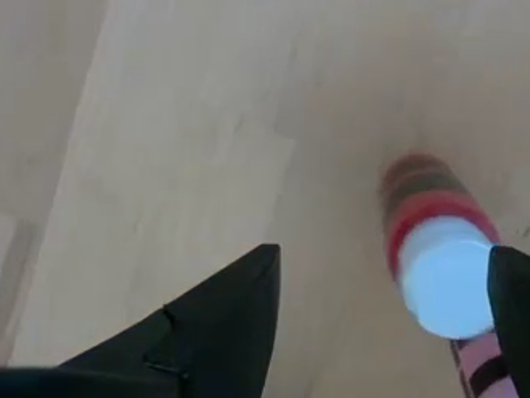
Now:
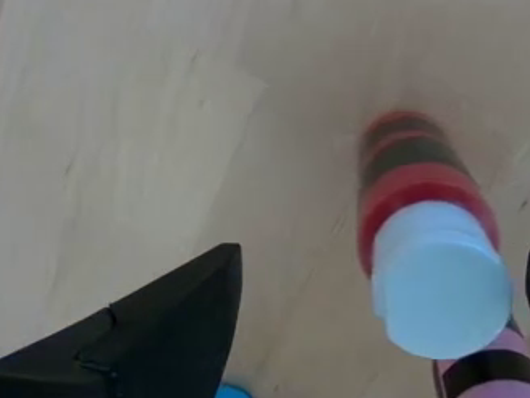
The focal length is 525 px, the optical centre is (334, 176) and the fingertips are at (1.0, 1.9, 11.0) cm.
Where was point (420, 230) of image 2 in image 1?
[436, 237]
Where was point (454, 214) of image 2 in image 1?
[462, 224]
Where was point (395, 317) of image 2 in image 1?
[423, 310]
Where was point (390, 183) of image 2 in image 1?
[408, 207]
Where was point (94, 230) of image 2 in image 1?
[156, 276]
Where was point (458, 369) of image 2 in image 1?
[482, 373]
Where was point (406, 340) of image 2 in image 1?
[433, 325]
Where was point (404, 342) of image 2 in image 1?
[431, 326]
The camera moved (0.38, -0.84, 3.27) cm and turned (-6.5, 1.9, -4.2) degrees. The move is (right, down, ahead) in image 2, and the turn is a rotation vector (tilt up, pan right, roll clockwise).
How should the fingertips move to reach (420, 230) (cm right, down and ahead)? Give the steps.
In image 1: (436, 237)
Lens distortion: small
Without the rotation = (436, 237) rotated by (6.5, -1.9, 4.2) degrees = (415, 184)
Parallax in y = 184 - 230 = -46 px
Pixels from centre = 184 - 176 = 8 px
Depth = (focal length * move down - pixels from centre * move ahead) / parallax = (525 * (-0.84) - 8 * 3.27) / (-46) = (-441 - 26.16) / (-46) = -467.16 / (-46) = 10.2 cm
Right of the camera = (x - centre x) * depth / focal length = (420 - 334) * 10.2 / 525 = 1.7 cm
Down from the camera = (y - centre y) * depth / focal length = (230 - 176) * 10.2 / 525 = 1.0 cm
From the fingertips = (right, down, depth) - fingertips = (1.7, 1.0, 10.2) - (1.0, 1.9, 11.0) = (0.7, -0.9, -0.8) cm
Between the fingers? maybe
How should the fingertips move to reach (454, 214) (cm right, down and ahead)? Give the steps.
In image 1: (462, 224)
Lens distortion: small
Without the rotation = (462, 224) rotated by (6.5, -1.9, 4.2) degrees = (441, 173)
Parallax in y = 173 - 214 = -41 px
Pixels from centre = 173 - 176 = -3 px
Depth = (focal length * move down - pixels from centre * move ahead) / parallax = (525 * (-0.84) - (-3) * 3.27) / (-41) = (-441 - (-9.81)) / (-41) = -431.19 / (-41) = 10.5 cm
Right of the camera = (x - centre x) * depth / focal length = (454 - 334) * 10.5 / 525 = 2.4 cm
Down from the camera = (y - centre y) * depth / focal length = (214 - 176) * 10.5 / 525 = 0.8 cm
From the fingertips = (right, down, depth) - fingertips = (2.4, 0.8, 10.5) - (1.0, 1.9, 11.0) = (1.4, -1.1, -0.5) cm
Between the fingers? maybe
